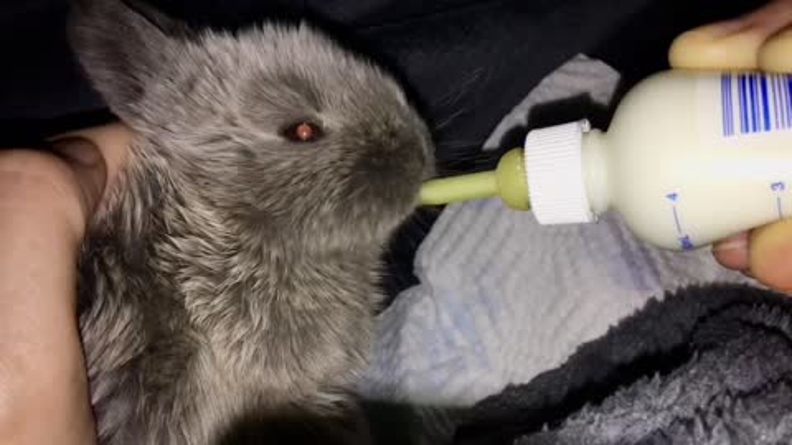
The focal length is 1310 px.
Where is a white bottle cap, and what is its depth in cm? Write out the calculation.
Location: (558, 173)
Edges: (553, 127), (561, 223)
Span in the image = √((561 − 553)² + (223 − 127)²) = 96 px
True span ≈ 2.2 cm
Depth = focal length × true span ÷ span in the image = 1310 × 2.2 ÷ 96 = 30.0 cm
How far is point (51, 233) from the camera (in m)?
0.307
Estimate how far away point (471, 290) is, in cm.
39.2
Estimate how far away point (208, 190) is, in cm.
33.7
